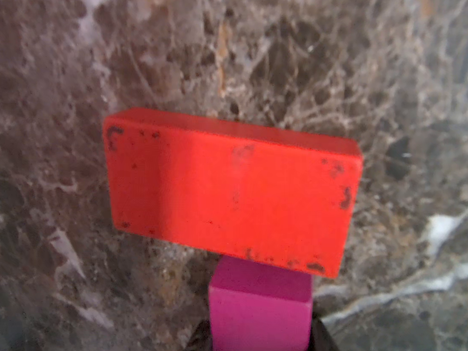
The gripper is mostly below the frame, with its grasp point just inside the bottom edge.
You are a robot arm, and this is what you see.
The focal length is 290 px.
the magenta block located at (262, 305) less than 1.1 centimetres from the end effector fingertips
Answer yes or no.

No.

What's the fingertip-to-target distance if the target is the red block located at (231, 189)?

5.4 centimetres.

